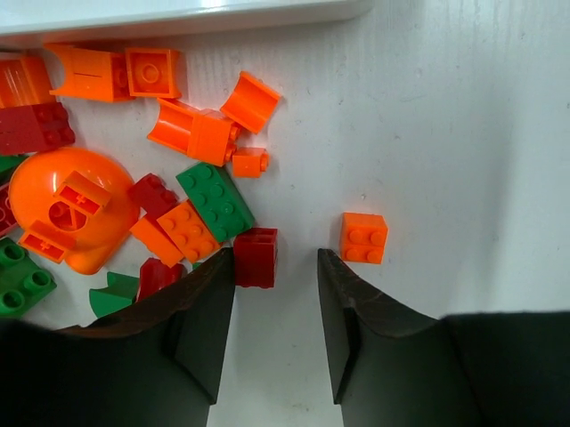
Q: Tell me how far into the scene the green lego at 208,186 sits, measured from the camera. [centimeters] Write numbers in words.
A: Thirteen centimetres.
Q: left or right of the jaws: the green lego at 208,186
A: Left.
